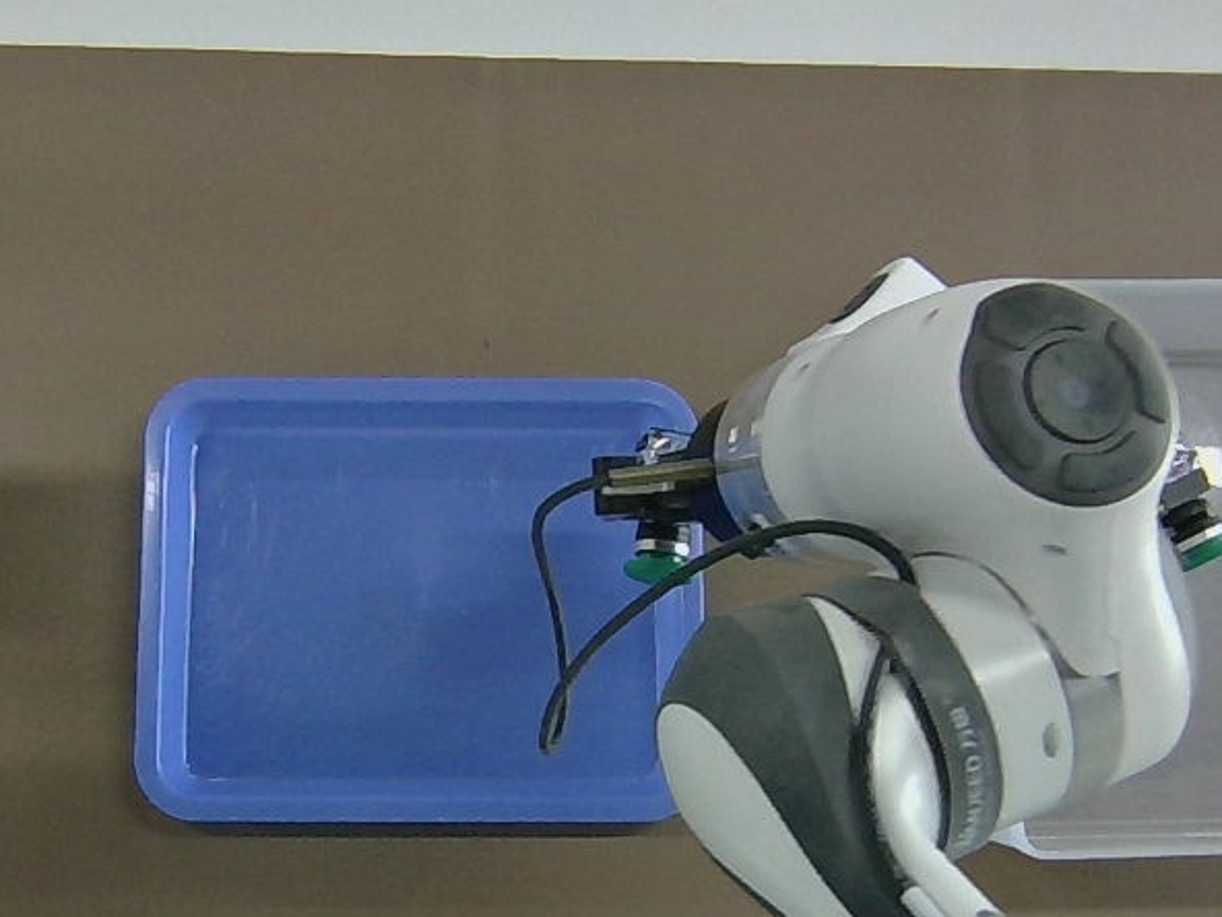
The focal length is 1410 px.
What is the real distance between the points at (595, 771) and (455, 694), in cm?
9.8
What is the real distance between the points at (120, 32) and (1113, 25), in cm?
65.8
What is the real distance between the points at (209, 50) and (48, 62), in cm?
10.5
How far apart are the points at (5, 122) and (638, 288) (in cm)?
42.8
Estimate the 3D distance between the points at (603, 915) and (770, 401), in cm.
41.3
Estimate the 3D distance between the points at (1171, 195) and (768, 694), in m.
0.677
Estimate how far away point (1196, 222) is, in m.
0.924
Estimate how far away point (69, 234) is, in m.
0.911
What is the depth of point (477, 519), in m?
0.888
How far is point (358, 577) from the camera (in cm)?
88.5
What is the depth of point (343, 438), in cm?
89.0
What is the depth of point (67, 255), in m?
0.906
